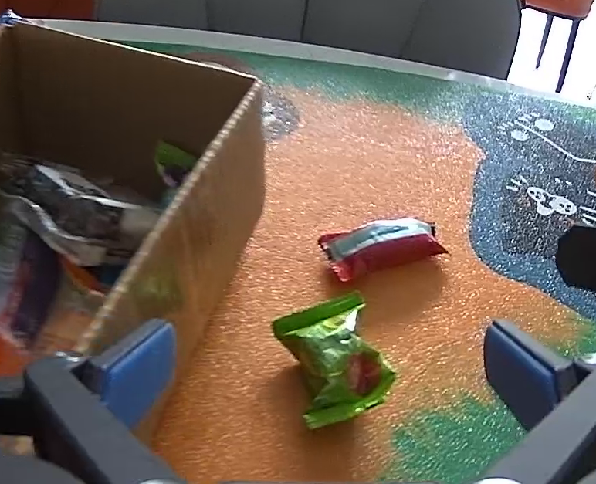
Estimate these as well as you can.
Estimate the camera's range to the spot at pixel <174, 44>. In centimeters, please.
~45.6 centimeters
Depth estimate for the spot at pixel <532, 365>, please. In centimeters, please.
~11.1 centimeters
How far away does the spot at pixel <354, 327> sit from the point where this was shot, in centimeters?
~25.5 centimeters
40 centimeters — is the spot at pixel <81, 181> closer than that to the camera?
yes
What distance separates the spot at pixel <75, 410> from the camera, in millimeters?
~81 millimeters
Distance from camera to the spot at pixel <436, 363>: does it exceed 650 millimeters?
no
